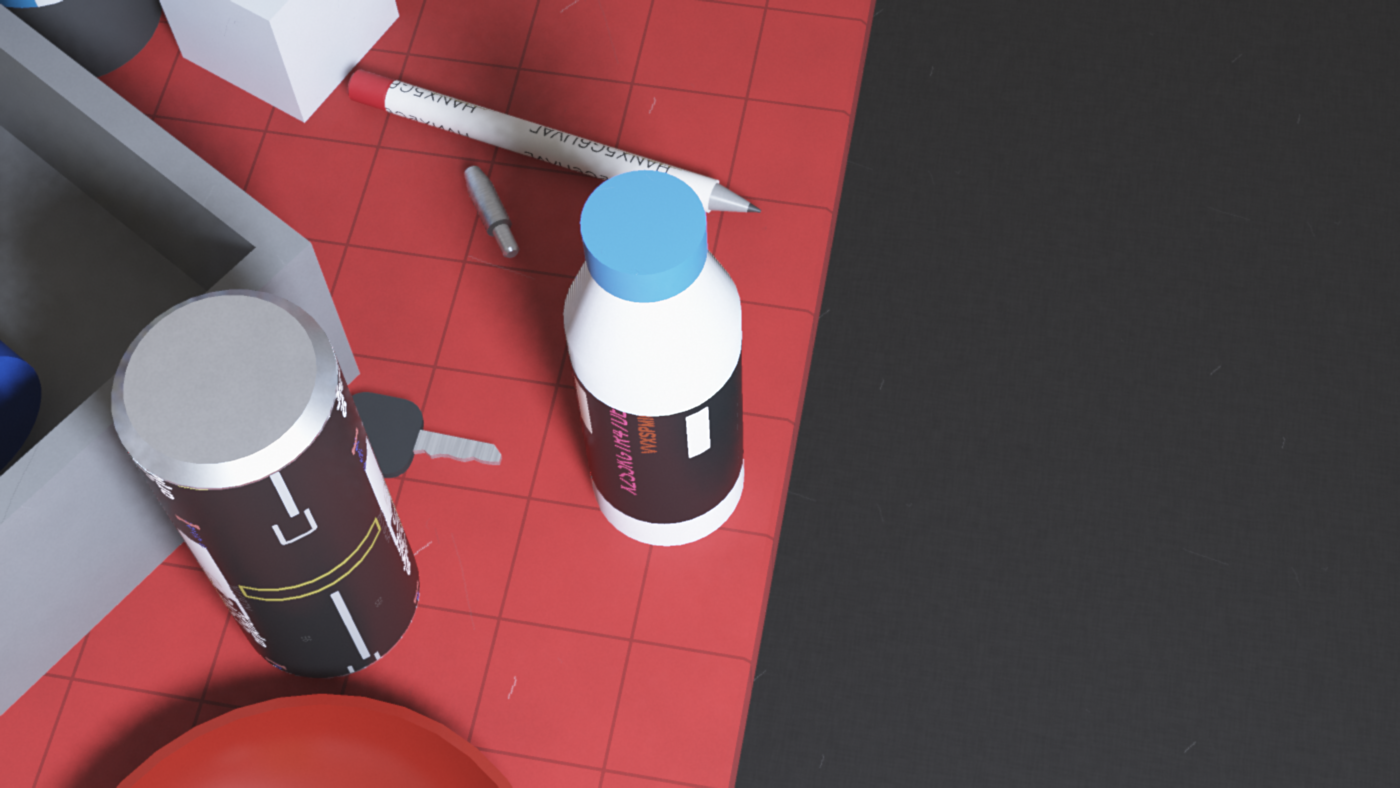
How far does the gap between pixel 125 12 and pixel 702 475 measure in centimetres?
26.9

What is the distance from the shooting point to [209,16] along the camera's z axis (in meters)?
0.628

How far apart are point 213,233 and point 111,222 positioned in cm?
8.8

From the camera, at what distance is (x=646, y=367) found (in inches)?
19.09

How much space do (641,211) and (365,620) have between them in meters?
0.147

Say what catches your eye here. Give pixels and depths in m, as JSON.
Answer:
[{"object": "key", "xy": [408, 437], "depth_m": 0.590}, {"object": "bottle", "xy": [656, 361], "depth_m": 0.484}]

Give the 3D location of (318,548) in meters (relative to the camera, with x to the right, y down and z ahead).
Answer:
(-0.095, 0.039, 0.484)

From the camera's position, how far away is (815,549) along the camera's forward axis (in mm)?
1291

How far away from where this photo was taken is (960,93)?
57.67 inches

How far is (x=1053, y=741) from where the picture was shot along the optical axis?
1.224 metres

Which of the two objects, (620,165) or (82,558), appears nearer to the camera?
(82,558)

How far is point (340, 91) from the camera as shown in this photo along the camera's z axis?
0.658m

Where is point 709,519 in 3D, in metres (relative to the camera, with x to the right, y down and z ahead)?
(0.003, 0.037, 0.568)

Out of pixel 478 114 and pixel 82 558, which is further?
pixel 478 114

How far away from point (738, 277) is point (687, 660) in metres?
0.130

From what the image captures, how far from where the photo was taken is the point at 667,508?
21.73 inches

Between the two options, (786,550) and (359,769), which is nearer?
(359,769)

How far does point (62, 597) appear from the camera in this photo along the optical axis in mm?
545
